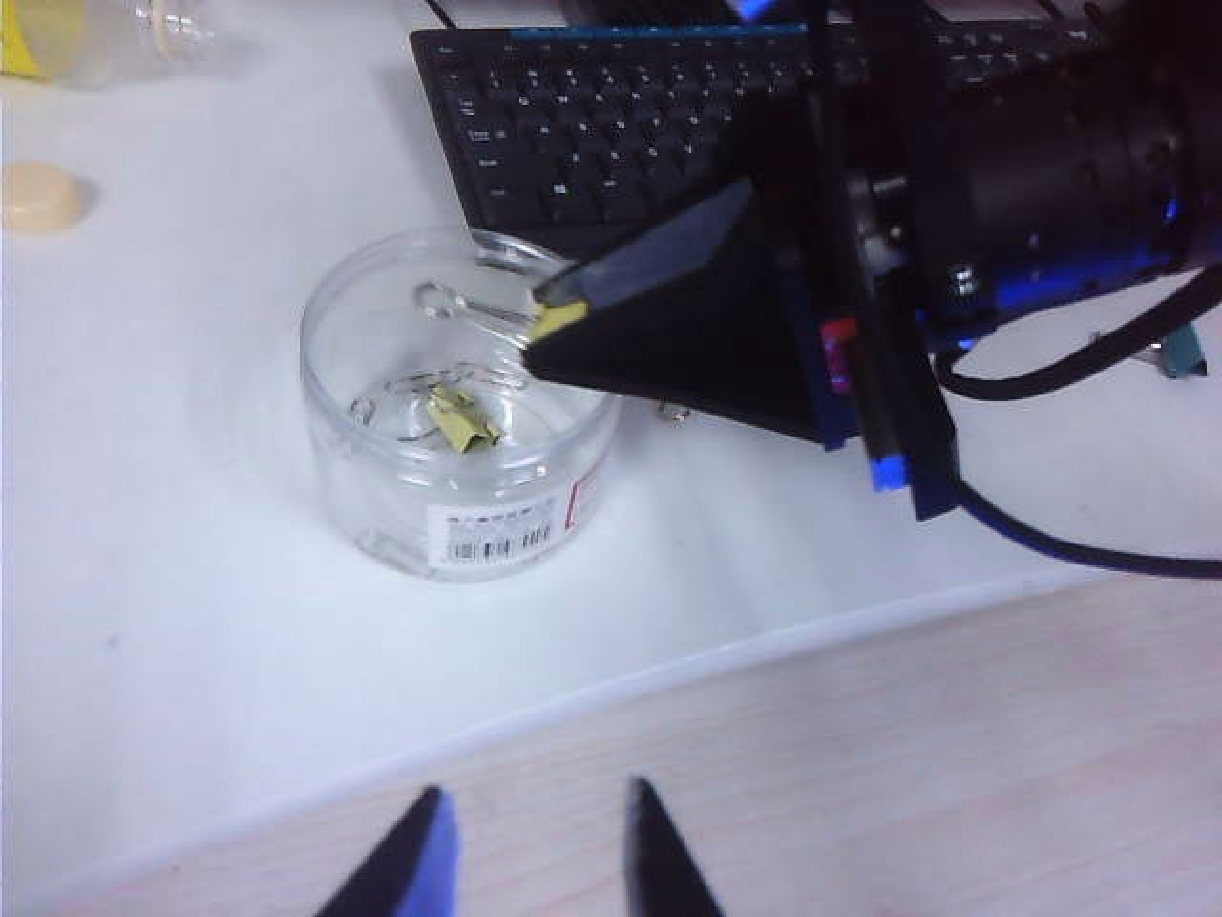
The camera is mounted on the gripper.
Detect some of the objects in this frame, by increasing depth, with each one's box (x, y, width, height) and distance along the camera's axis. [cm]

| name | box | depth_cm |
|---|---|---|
| clear plastic container | [302, 231, 317, 348] | 31.4 |
| metal paper clip | [412, 281, 123, 69] | 31.5 |
| beige round cap | [2, 162, 82, 71] | 34.4 |
| black keyboard | [411, 21, 693, 235] | 40.2 |
| metal paper clip | [1090, 325, 119, 55] | 41.1 |

